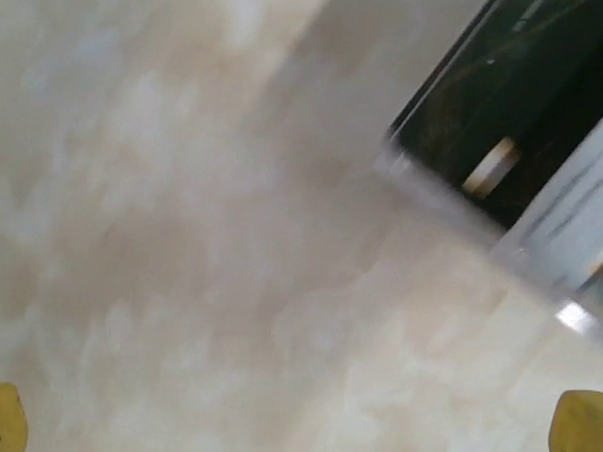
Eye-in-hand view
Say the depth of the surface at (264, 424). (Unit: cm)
20.1 centimetres
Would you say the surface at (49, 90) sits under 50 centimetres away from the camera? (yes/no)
yes
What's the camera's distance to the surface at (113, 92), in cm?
21.1 centimetres
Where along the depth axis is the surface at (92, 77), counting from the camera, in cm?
21.3 centimetres
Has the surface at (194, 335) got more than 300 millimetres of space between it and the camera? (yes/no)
no
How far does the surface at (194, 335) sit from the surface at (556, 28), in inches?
6.3 inches
